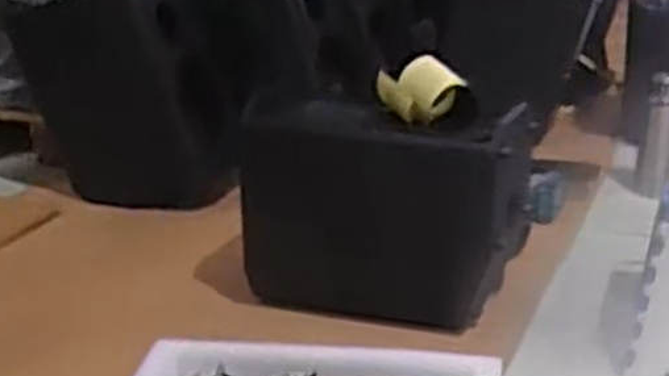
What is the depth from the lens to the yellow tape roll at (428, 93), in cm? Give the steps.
Edge pixels: (381, 69), (443, 117)
Physical size across the view ≈ 11.3 cm
Size in the image = sqrt((443 - 381)^2 + (117 - 69)^2) = 78 px
Focal length ≈ 1040 px
Distance = focal length * physical size / size in the image = 1040 * 11.3 / 78 = 150.7 cm
